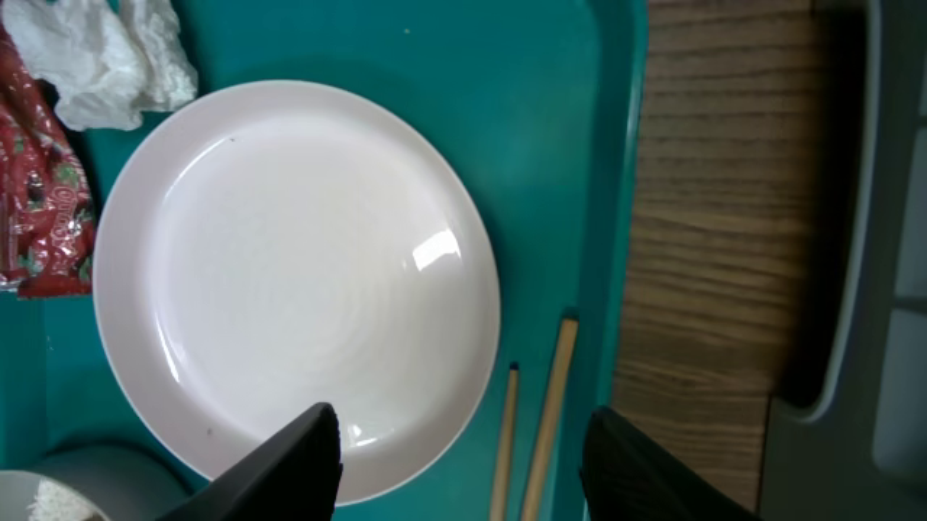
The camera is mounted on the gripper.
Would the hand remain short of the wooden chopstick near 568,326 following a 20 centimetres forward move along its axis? no
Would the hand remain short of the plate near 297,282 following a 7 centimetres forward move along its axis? yes
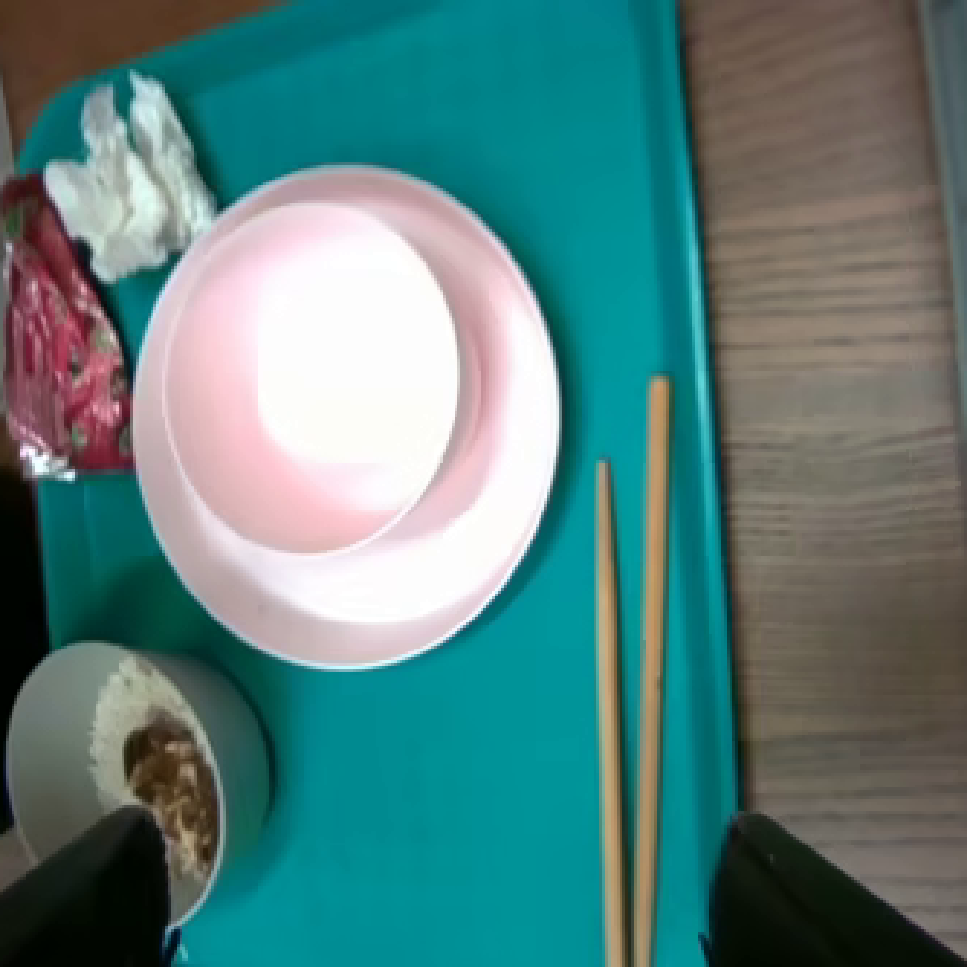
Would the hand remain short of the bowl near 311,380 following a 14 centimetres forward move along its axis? yes
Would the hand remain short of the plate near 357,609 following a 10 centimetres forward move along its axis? yes
